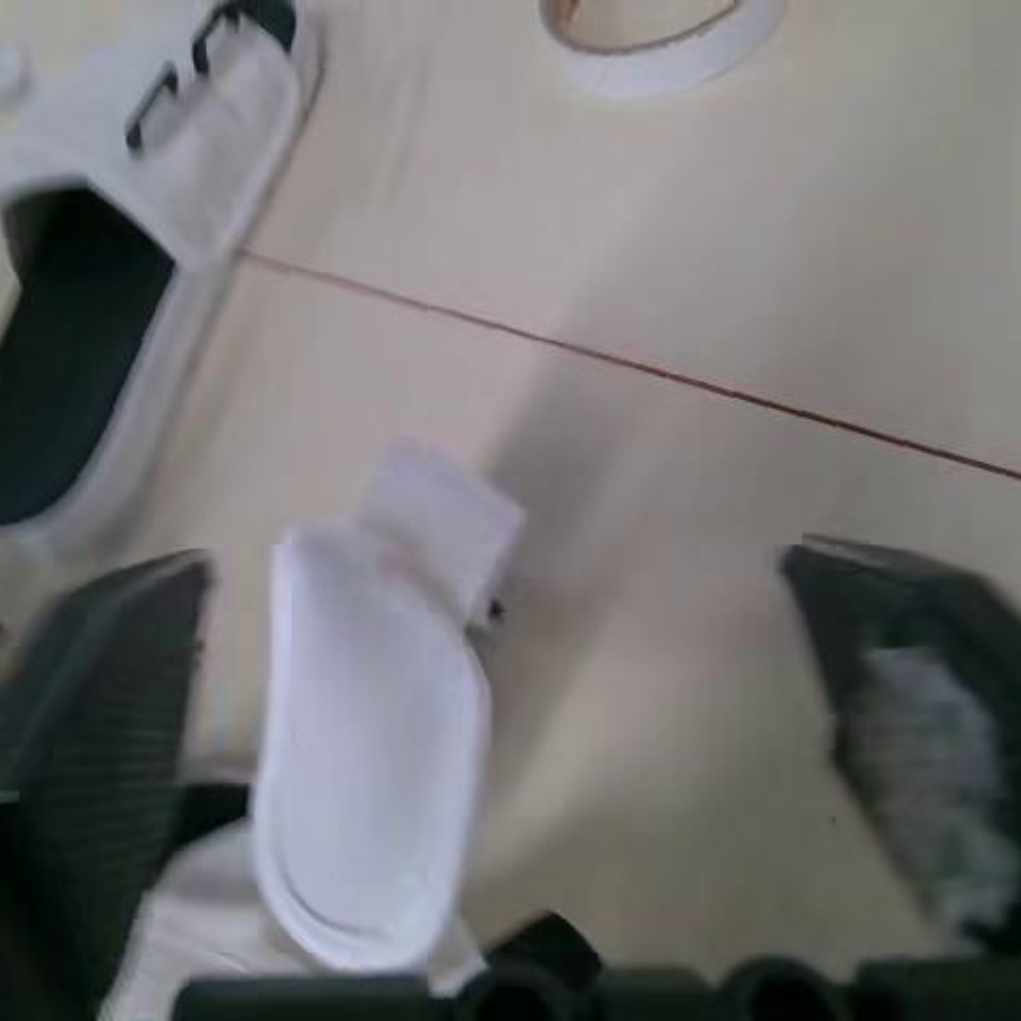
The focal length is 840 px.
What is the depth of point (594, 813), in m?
0.179
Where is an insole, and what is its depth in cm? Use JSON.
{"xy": [94, 275], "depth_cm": 30.4}
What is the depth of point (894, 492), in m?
0.180
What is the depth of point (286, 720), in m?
0.135
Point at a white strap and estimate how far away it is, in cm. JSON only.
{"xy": [666, 64], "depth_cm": 25.8}
